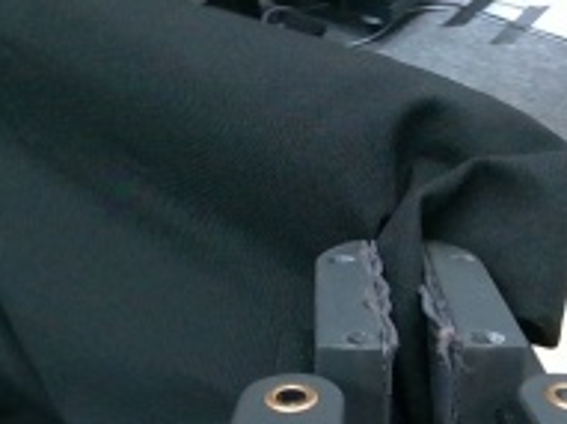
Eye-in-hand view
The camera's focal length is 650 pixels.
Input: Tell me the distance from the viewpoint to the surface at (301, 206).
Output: about 5 inches
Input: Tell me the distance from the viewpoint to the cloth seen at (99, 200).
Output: about 6 inches
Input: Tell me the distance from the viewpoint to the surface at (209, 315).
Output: about 5 inches
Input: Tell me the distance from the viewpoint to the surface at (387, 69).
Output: about 5 inches
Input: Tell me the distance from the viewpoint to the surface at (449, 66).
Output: about 59 inches
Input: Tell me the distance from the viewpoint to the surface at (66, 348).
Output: about 6 inches
